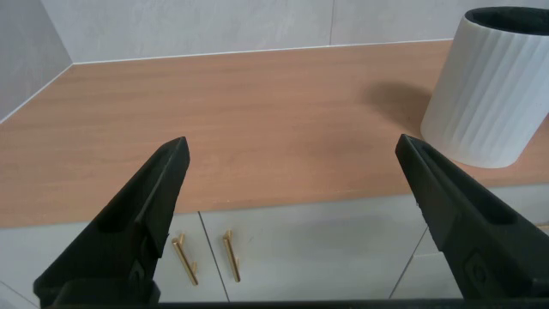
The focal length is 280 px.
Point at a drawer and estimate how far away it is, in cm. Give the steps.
Location: (321, 251)
Edges: (217, 262), (416, 245)
Apparent span = √((416 - 217)² + (262 - 245)²) = 200 px
Actual span ≈ 40.7 cm
Depth = focal length × actual span / apparent span = 280 × 40.7 / 200 = 57.0 cm
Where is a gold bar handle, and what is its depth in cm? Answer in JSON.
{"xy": [177, 241], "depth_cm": 44.4}
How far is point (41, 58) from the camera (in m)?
0.705
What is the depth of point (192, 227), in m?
0.435
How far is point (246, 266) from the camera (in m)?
0.559
